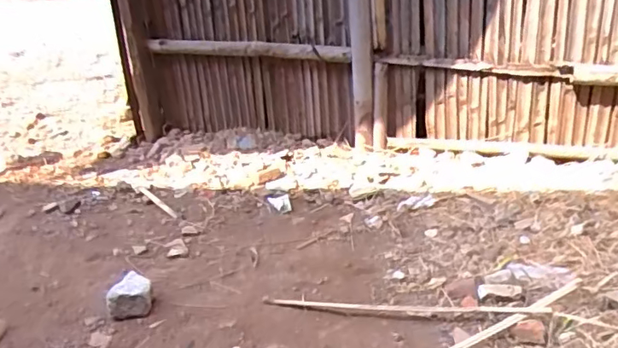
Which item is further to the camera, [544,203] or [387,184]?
[387,184]

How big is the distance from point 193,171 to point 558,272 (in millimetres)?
1366

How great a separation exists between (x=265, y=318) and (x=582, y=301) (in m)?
0.732

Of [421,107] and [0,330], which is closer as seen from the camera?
[0,330]

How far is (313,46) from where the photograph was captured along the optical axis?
7.058ft

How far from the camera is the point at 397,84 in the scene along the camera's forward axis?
2086 mm

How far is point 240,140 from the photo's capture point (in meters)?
2.293

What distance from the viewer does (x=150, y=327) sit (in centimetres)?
132.4

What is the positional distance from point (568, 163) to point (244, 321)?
4.273ft

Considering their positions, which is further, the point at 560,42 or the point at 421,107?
the point at 421,107

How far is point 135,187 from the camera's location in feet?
6.894

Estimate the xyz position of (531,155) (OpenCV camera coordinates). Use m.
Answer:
(0.807, -0.067, 1.984)

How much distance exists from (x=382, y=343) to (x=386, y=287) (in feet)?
0.726

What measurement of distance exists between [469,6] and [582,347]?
1.244 m

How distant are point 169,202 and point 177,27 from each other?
0.903 m

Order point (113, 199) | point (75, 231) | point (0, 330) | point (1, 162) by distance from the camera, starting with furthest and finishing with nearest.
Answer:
point (1, 162) → point (113, 199) → point (75, 231) → point (0, 330)

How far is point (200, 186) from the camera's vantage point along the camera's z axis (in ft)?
6.859

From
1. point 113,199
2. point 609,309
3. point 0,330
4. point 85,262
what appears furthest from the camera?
point 113,199

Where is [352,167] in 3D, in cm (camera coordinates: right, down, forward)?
(16.8, -2.4, 208.4)

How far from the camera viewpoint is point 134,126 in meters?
2.796

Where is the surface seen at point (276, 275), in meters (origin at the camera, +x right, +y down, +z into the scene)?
(-0.090, 0.288, 1.544)

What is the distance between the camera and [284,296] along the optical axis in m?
1.470

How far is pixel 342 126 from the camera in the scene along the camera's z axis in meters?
2.240
